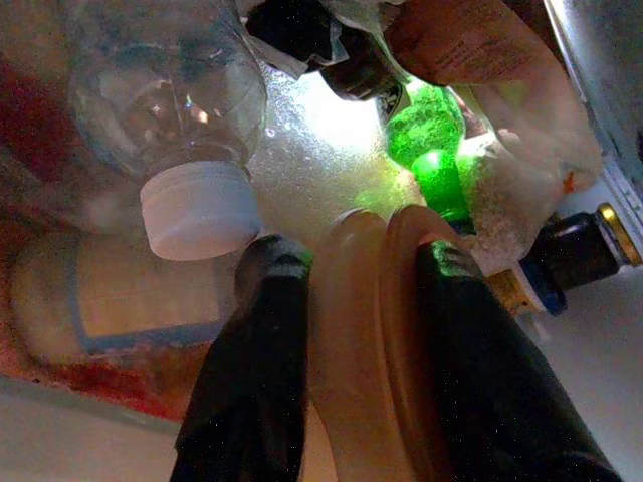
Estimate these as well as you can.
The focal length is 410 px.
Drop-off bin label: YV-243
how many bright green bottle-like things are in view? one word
One
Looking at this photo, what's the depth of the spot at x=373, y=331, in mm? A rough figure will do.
75 millimeters
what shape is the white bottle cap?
It's a short, round cylinder.
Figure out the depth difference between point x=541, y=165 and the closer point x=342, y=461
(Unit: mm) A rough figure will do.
227 millimeters
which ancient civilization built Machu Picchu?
The Inca built Machu Picchu in the 15th century.
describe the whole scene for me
The gripper is reaching into a cluttered container of bottles and packaging. There's a clear plastic bottle on the left, a bright green object near the middle and crumpled wrapping at the upper right. A bright glare lights the middle and the edges are darker.
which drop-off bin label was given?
YV-243
